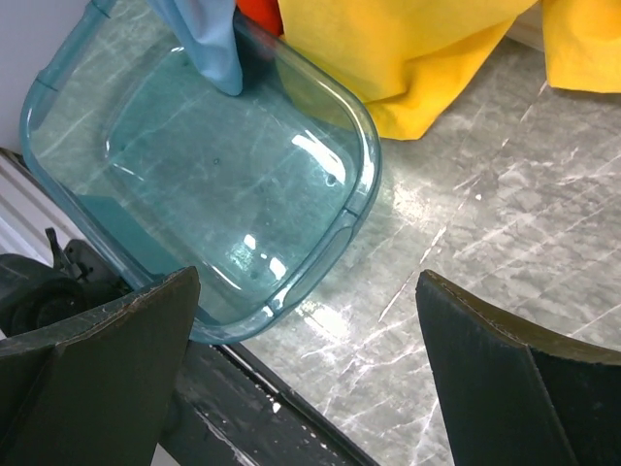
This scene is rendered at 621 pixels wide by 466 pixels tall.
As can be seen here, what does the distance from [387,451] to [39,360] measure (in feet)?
1.152

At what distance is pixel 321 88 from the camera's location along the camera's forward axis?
316 millimetres

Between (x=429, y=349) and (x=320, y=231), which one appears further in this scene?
(x=320, y=231)

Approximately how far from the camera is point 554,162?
1.109ft

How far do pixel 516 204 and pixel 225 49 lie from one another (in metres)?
0.304

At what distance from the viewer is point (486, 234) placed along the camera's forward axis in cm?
34.6

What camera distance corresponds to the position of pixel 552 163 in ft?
1.110

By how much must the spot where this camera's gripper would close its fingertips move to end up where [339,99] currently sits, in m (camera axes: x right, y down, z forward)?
(0.023, -0.124, 0.159)

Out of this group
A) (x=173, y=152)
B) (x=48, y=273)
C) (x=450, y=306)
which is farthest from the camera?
(x=173, y=152)

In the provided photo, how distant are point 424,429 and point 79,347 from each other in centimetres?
33.8

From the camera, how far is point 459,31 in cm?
28.9

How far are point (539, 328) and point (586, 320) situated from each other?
293 mm

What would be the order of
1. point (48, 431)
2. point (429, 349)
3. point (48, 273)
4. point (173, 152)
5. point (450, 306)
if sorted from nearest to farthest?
point (48, 431)
point (450, 306)
point (429, 349)
point (48, 273)
point (173, 152)

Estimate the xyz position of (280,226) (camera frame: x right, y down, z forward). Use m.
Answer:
(-0.038, -0.004, 0.398)

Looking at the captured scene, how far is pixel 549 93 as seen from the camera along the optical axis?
13.60 inches

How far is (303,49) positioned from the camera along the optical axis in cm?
31.1

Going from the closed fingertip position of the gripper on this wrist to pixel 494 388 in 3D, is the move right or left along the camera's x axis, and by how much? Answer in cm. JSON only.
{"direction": "right", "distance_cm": 4.4}

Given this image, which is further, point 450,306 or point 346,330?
point 346,330

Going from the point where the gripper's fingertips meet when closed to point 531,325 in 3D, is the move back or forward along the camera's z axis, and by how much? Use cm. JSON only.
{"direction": "back", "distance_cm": 5.9}

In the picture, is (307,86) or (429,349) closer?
(429,349)

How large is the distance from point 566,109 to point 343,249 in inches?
9.49

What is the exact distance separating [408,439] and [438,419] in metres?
0.032

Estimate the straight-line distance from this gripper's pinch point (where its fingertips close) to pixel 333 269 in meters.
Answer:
0.232

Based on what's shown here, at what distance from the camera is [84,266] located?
445mm

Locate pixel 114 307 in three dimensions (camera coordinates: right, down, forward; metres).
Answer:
(-0.054, 0.020, 0.101)

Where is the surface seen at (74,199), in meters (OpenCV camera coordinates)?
(-0.244, -0.031, 0.378)

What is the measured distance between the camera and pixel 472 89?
36.4 centimetres
